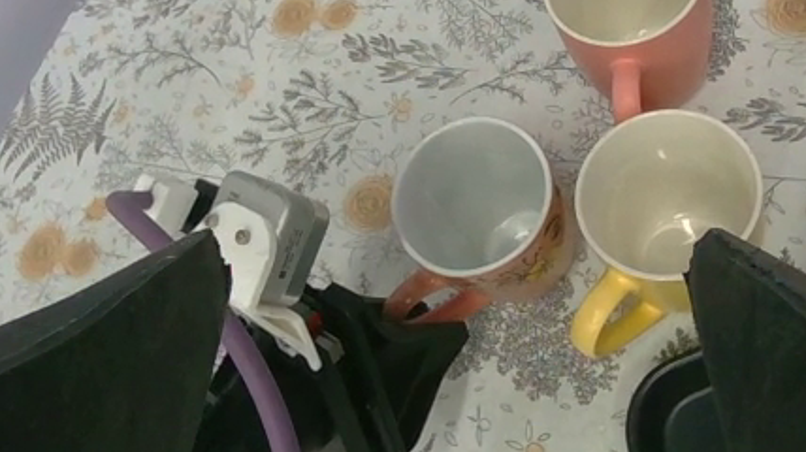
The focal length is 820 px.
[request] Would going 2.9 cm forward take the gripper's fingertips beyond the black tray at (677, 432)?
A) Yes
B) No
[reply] B) No
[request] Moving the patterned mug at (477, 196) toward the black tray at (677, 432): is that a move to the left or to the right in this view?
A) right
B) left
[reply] A) right
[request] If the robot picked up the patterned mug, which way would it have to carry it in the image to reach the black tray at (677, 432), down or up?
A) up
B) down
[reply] B) down
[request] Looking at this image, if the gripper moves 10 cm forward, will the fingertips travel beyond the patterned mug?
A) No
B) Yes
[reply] A) No
